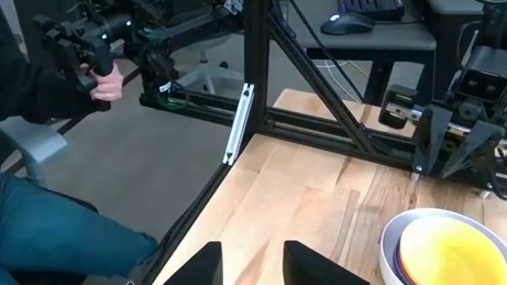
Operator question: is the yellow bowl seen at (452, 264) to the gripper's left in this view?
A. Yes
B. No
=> B. No
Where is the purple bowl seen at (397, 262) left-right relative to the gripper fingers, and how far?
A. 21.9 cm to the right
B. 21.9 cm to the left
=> A. 21.9 cm to the right
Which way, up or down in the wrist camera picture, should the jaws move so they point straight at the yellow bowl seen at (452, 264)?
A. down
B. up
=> A. down
